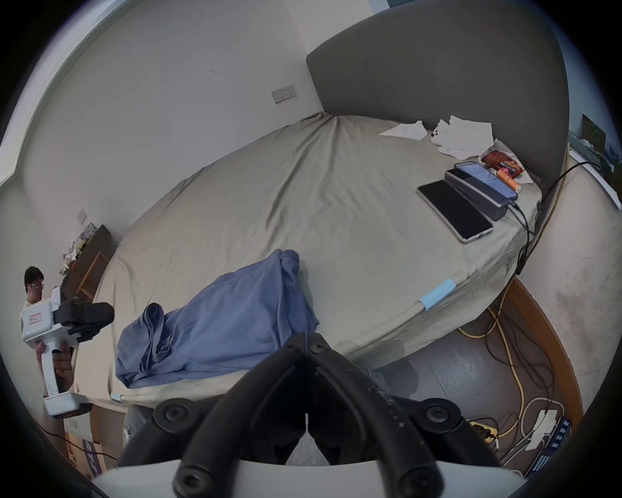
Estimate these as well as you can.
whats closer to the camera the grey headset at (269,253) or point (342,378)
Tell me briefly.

No grey headset in view, so I can't say.

Estimate the distance between the camera and the bed at (302,209). Tell me briefly.

Roughly 0.396 metres.

